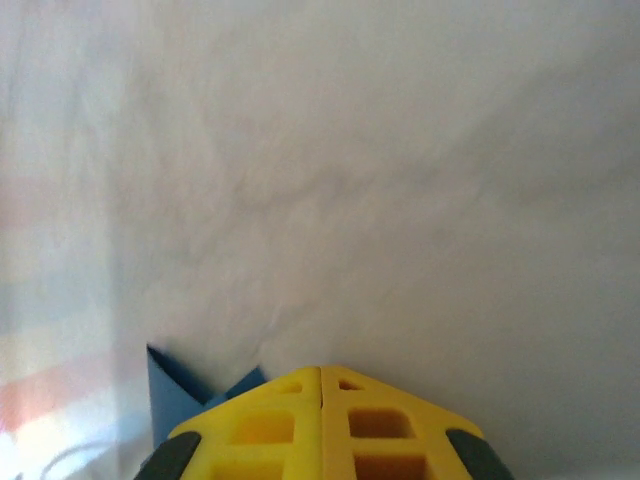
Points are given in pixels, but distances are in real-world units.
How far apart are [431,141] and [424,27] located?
20 millimetres

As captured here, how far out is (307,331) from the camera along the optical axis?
98 mm

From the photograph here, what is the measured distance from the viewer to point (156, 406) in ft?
0.453

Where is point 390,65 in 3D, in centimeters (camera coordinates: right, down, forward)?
(1.4, -3.3, 7.3)

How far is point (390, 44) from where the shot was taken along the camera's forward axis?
73 mm

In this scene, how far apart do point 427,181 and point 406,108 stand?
0.014m

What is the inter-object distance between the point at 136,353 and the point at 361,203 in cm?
12.4

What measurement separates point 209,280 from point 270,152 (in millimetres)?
46

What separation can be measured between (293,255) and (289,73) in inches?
1.65

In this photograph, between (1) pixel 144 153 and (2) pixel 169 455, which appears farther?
(1) pixel 144 153

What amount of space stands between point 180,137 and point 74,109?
0.232 feet

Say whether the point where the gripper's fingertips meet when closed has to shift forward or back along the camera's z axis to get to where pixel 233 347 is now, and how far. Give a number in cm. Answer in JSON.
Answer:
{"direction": "forward", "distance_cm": 2.5}

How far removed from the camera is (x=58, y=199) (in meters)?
0.178

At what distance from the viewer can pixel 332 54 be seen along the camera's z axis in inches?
3.16

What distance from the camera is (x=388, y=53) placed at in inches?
2.88

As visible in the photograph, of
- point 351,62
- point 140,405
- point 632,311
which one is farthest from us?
point 140,405

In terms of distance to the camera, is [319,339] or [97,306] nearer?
[319,339]

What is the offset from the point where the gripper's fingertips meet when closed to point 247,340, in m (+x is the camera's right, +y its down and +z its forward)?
(-0.021, -0.006, 0.021)

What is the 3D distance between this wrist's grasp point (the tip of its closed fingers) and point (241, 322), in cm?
3.3

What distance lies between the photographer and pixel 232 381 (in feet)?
0.399

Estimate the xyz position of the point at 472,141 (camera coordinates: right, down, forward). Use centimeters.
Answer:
(2.7, -1.7, 6.7)

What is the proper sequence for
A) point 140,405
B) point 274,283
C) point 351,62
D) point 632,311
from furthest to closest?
point 140,405 → point 274,283 → point 351,62 → point 632,311

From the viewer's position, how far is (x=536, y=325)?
0.216 ft

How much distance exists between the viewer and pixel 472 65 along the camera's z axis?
65mm

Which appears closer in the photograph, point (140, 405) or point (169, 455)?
point (169, 455)

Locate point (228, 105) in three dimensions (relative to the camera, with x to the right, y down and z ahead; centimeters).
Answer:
(-2.2, -3.5, 10.1)

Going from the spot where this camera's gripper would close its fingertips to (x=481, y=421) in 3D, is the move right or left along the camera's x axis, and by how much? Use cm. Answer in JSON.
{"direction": "right", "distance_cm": 3.0}
